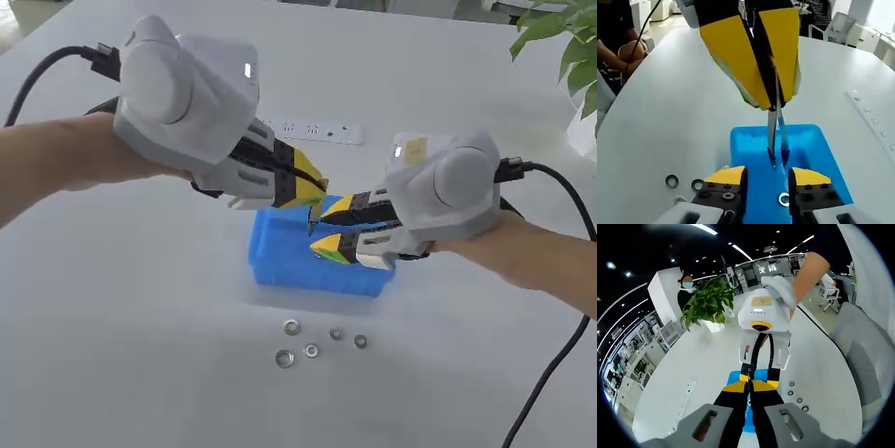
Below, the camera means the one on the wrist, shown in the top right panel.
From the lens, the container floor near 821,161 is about 0.190 meters away.
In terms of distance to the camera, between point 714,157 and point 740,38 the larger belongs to point 714,157.
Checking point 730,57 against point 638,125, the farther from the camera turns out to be point 638,125.
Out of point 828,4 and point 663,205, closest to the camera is point 663,205.
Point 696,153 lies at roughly 0.220 meters from the camera.
